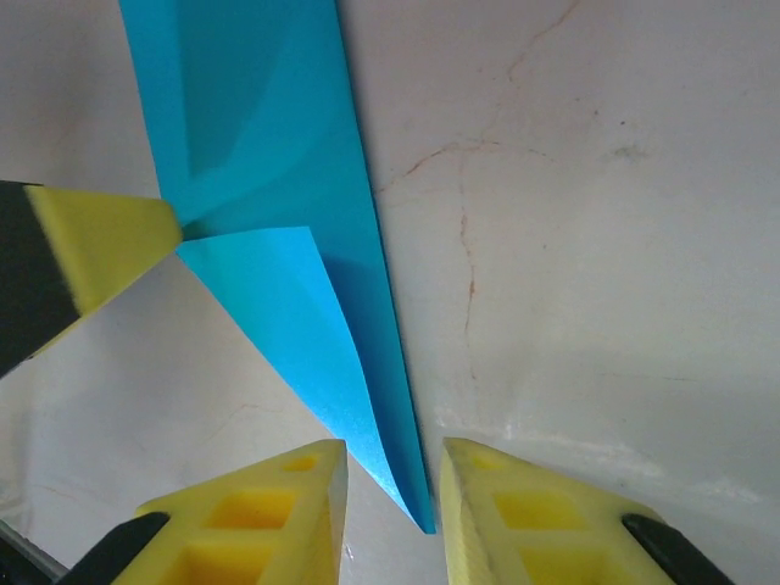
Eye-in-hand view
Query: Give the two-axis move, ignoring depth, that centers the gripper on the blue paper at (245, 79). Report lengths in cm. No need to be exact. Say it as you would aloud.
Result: five centimetres left, then six centimetres up
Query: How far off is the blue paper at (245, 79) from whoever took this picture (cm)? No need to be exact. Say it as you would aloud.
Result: fifteen centimetres
